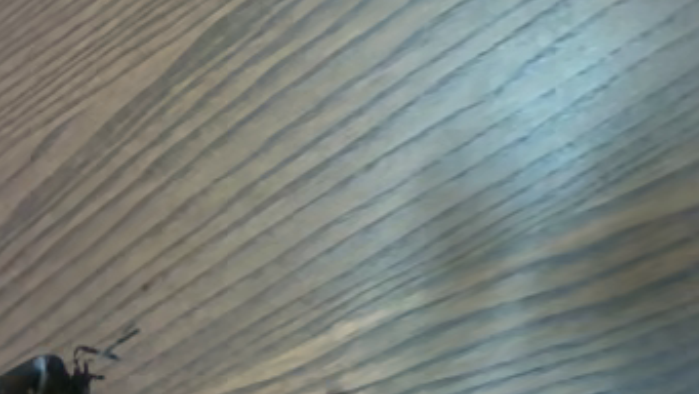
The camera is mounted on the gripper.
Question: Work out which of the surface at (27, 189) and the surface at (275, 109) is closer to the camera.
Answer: I'd say the surface at (275, 109).

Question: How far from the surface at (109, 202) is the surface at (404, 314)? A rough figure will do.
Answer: Looks like 126 mm.

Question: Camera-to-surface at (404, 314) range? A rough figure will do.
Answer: It's about 231 mm away.

